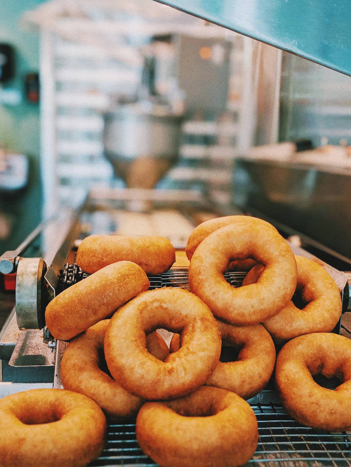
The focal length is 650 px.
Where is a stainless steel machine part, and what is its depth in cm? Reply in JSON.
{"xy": [142, 144], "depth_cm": 220.9}
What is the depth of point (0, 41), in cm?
265.8
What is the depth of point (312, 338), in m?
0.826
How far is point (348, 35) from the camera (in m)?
0.693
